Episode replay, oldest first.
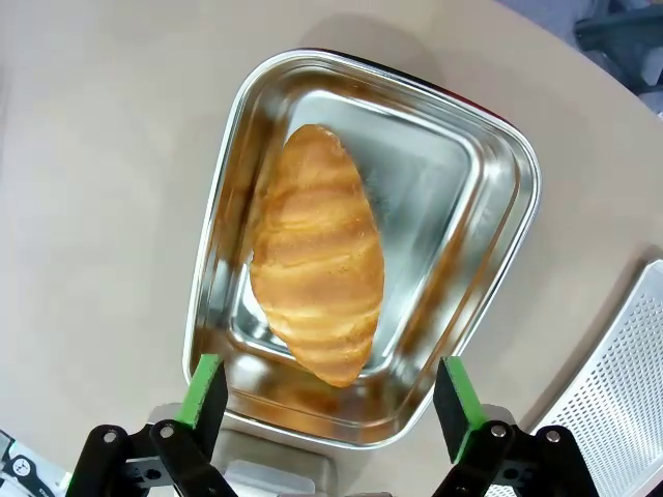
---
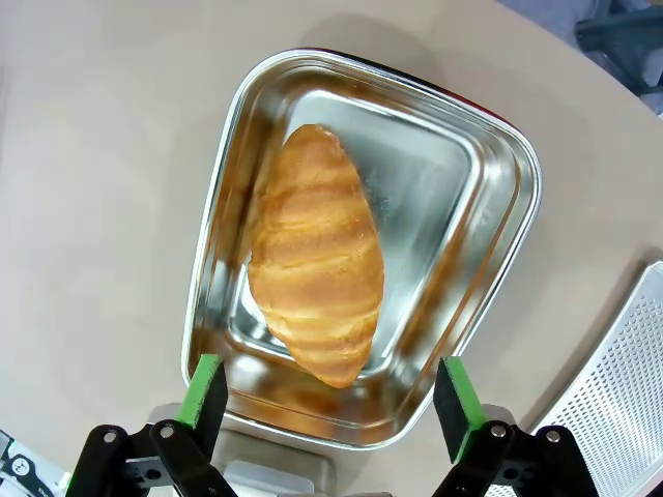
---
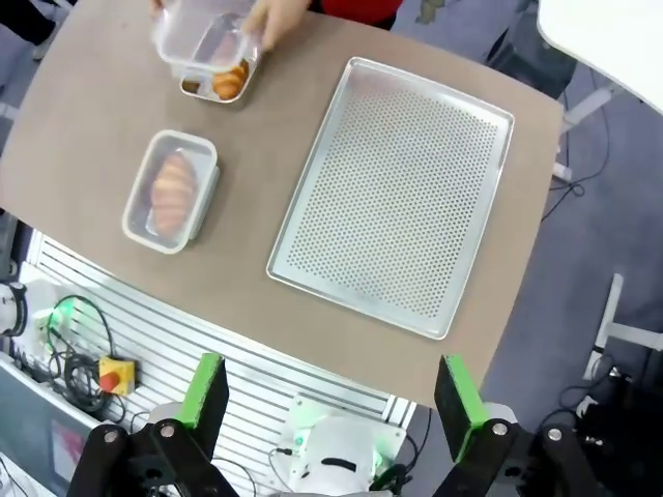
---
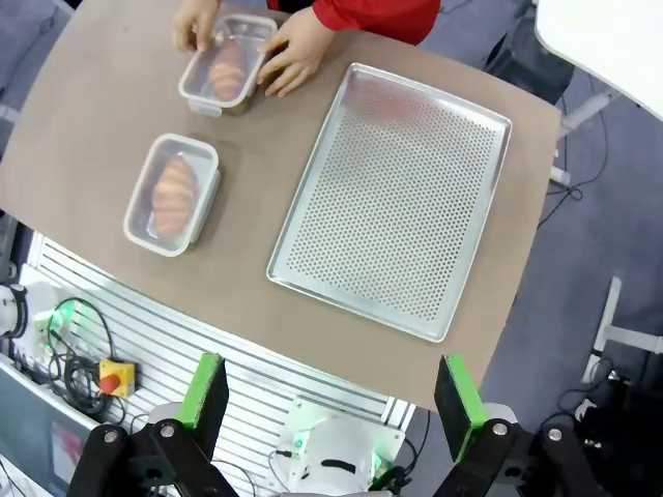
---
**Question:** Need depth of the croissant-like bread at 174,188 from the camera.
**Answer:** 58.5 centimeters

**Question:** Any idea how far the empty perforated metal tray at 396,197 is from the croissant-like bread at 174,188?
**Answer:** 36.9 centimeters

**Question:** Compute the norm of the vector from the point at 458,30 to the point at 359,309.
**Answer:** 157.9 centimeters

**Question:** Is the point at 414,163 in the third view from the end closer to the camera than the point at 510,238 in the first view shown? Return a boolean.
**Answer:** false

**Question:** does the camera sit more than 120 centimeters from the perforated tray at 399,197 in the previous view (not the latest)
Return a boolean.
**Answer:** false

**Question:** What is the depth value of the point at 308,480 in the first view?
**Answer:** 24.1 centimeters

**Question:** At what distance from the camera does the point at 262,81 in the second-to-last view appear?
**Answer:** 61.4 centimeters

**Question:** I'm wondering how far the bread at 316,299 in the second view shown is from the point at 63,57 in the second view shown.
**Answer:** 21.4 centimeters

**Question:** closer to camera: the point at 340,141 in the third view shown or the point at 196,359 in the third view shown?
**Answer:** the point at 340,141 in the third view shown

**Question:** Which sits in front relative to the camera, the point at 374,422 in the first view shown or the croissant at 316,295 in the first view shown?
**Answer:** the croissant at 316,295 in the first view shown

